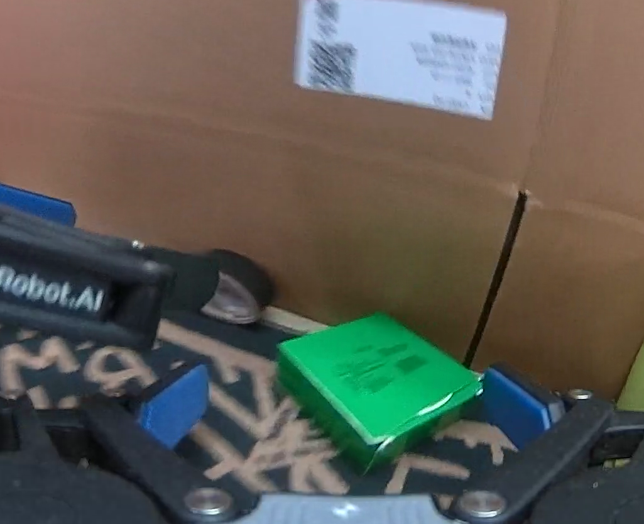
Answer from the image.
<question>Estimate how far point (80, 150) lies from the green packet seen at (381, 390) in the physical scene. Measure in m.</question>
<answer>0.233 metres</answer>
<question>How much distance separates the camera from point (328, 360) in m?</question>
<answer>0.199 metres</answer>
